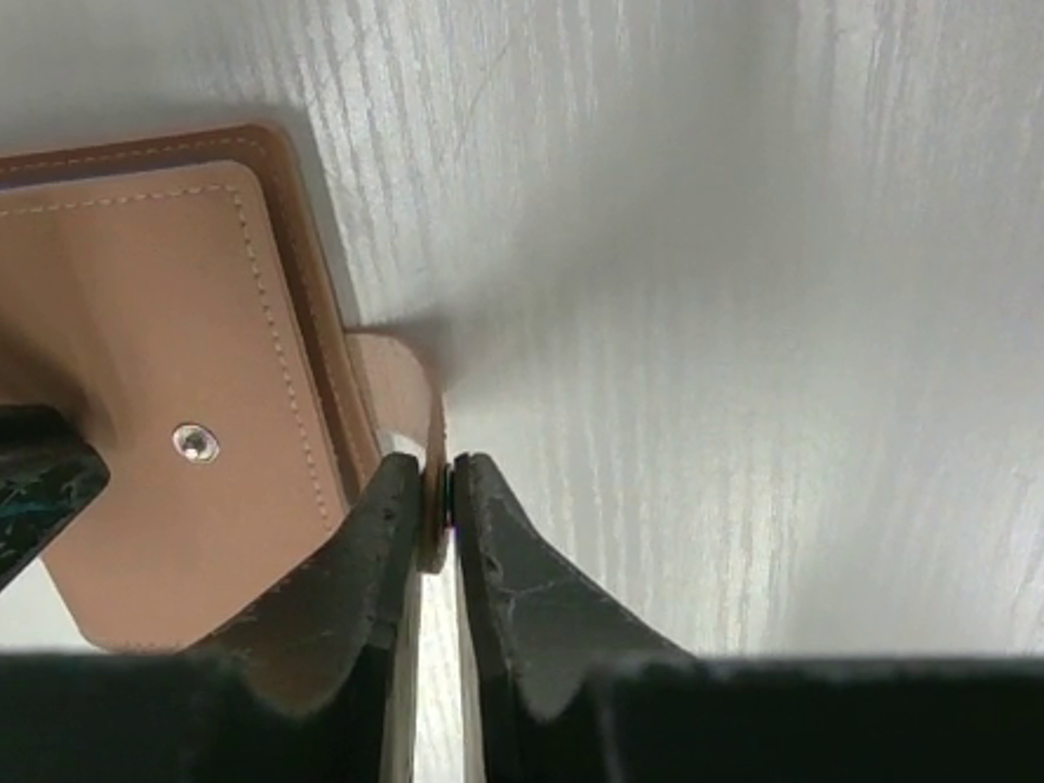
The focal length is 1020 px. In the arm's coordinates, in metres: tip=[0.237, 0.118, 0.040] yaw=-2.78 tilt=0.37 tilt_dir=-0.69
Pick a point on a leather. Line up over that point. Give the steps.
Leather: pixel (109, 271)
Spot straight below the gripper: (478, 339)
Error right in the picture ≈ -0.058 m
Error up in the picture ≈ 0.018 m
Picture right, in the arm's axes = (cos(yaw), sin(yaw)) = (cos(-2.78), sin(-2.78)) = (-0.935, -0.354)
Picture up, in the arm's axes = (-sin(yaw), cos(yaw)) = (0.354, -0.935)
Move = error right × picture right + error up × picture up = -0.058 × (-0.935, -0.354) + 0.018 × (0.354, -0.935) = (0.061, 0.004) m
Goal = tip + move = (0.237, 0.118) + (0.061, 0.004) = (0.298, 0.122) m
Distance to move = √(0.061² + 0.004²) = 0.061 m
Lined up before the move (within 0.02 m)? 0.061 ≥ 0.02, so no
